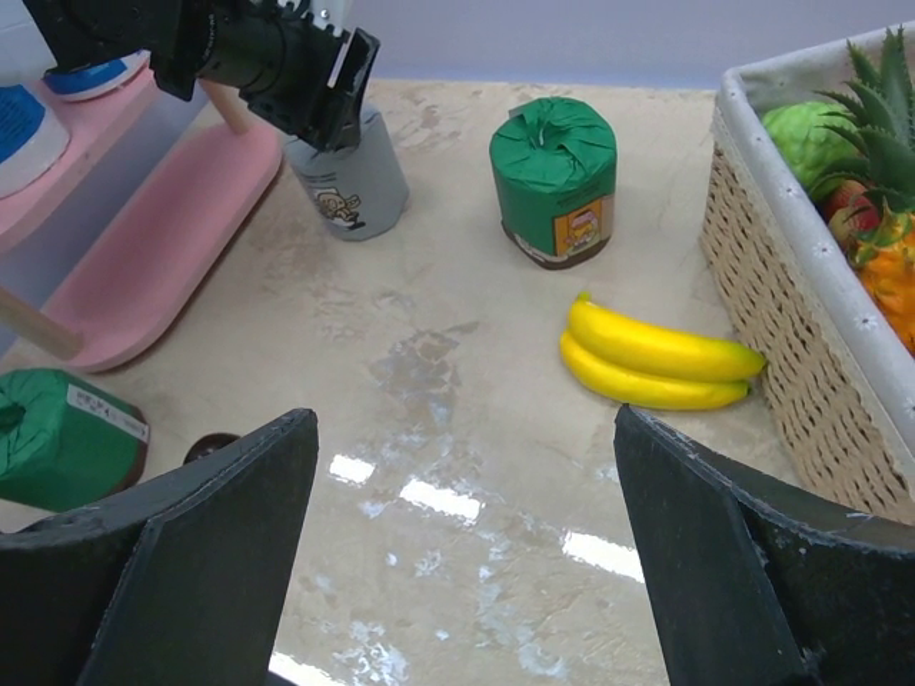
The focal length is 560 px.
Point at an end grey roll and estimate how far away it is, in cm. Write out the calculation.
Pixel: (358, 189)
Endpoints: (312, 200), (396, 157)
Span in pixels = √((396 - 312)² + (200 - 157)²) = 94 px
Physical span ≈ 10.1 cm
Distance from the camera = focal length × physical span / span in pixels = 560 × 10.1 / 94 = 60.2 cm
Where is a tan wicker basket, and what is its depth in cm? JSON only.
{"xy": [844, 410], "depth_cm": 32.4}
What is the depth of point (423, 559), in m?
0.447
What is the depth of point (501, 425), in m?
0.491
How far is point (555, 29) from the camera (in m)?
0.666
